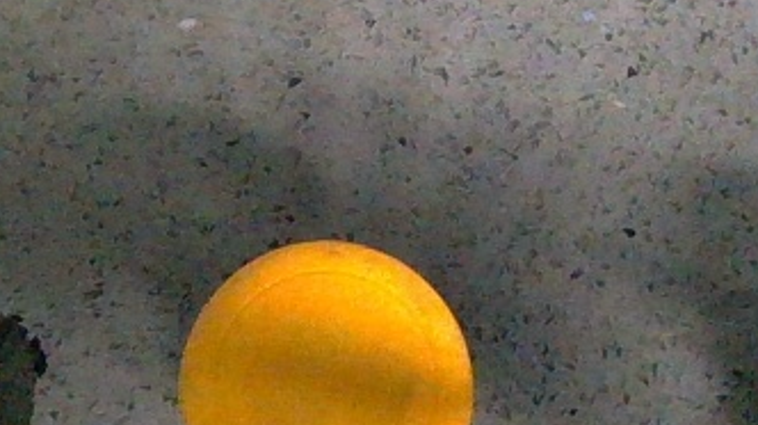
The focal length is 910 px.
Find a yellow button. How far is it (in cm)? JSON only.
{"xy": [325, 389], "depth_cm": 10.9}
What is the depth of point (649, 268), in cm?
19.6
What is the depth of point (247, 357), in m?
0.11
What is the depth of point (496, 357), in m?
0.19
